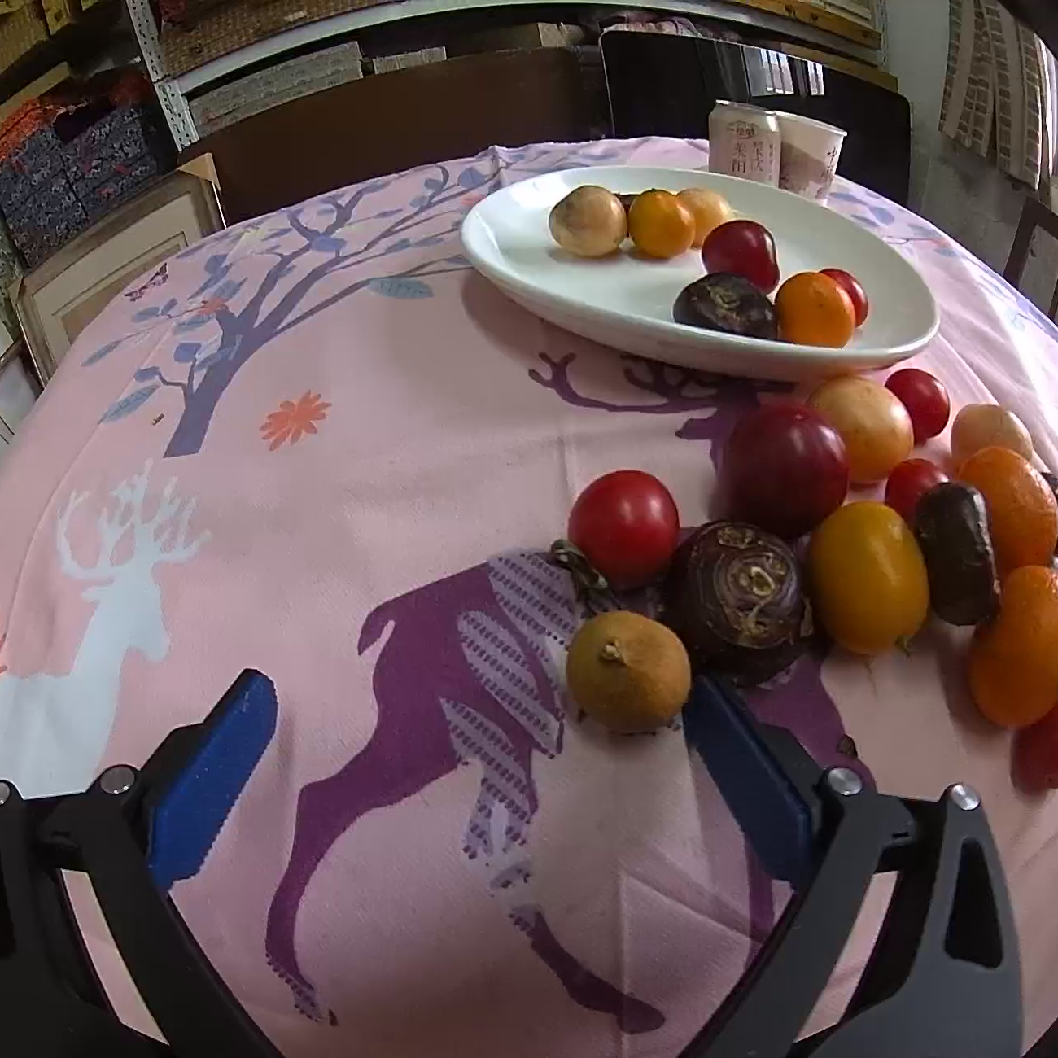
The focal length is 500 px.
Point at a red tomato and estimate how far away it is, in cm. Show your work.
Position in the image: (623, 519)
Edges: (590, 483), (665, 567)
Span in the image = sqrt((665 - 590)^2 + (567 - 483)^2) = 113 px
Real span: about 2.8 cm
Depth = focal length * real span / span in the image = 500 * 2.8 / 113 = 12.4 cm
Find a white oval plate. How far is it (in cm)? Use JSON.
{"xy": [614, 313], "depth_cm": 15.1}
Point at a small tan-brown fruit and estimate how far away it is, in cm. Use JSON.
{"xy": [628, 666], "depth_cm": 9.8}
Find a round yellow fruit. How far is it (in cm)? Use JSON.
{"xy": [863, 556], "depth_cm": 9.5}
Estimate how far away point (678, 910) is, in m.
0.084
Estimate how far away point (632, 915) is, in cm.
8.5
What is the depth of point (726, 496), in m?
0.130
